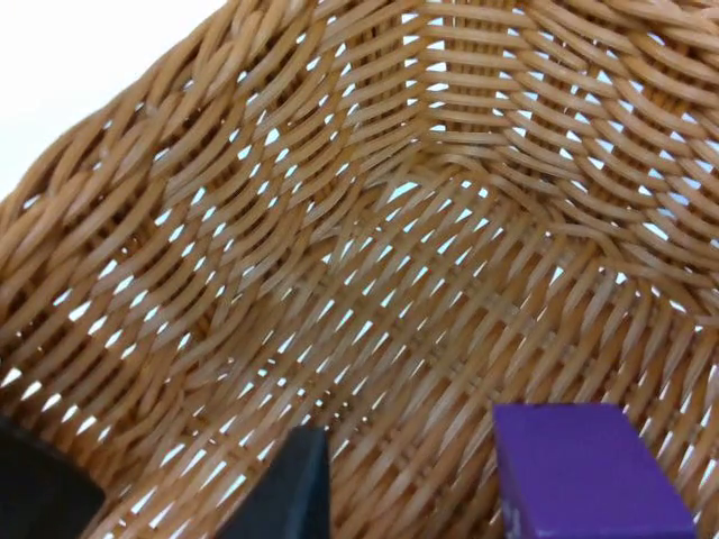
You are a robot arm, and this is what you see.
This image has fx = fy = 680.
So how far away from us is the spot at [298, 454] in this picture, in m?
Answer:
0.102 m.
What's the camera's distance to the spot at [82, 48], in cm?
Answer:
43.6 cm.
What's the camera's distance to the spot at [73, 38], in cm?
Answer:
43.9 cm.
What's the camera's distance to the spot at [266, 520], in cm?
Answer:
8.3 cm.
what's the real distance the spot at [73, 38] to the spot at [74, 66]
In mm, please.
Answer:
24 mm.
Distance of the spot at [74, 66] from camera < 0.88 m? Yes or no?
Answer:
Yes.
